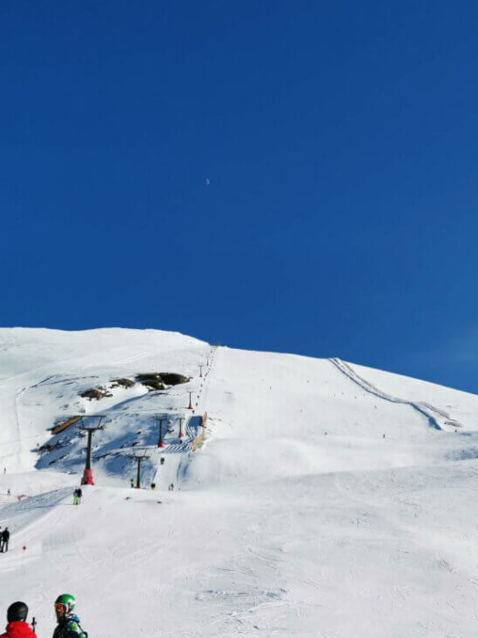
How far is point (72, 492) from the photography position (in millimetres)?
27222

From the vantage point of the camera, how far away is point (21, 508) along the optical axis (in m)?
26.8

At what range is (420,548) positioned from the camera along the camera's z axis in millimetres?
17823

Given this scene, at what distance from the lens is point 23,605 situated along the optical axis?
566cm

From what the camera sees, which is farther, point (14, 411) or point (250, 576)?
point (14, 411)

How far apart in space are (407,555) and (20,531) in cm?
1325

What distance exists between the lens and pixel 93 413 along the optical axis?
69.7m

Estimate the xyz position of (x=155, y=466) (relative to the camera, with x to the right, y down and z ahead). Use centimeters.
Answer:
(-617, 1094, 4516)

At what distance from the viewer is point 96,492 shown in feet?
87.3

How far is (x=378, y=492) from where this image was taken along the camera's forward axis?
1053 inches

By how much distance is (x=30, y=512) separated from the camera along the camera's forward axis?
25.0m

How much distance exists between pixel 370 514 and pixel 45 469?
37196mm

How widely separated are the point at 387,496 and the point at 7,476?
25.9m

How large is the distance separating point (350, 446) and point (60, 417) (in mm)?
34675

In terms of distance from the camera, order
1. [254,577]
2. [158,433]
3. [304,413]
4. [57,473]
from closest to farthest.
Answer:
[254,577] < [57,473] < [158,433] < [304,413]

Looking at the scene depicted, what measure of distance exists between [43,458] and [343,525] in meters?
41.4

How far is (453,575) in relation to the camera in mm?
15463

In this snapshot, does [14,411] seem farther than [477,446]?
Yes

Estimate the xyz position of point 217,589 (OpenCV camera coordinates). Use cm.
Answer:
(-52, 654, 1474)

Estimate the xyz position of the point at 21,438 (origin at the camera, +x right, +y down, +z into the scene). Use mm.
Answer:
(-22215, 12296, 62445)

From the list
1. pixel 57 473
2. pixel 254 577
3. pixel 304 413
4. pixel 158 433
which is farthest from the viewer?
pixel 304 413

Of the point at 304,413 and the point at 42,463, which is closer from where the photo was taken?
the point at 42,463

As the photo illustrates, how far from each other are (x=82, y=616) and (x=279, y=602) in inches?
166
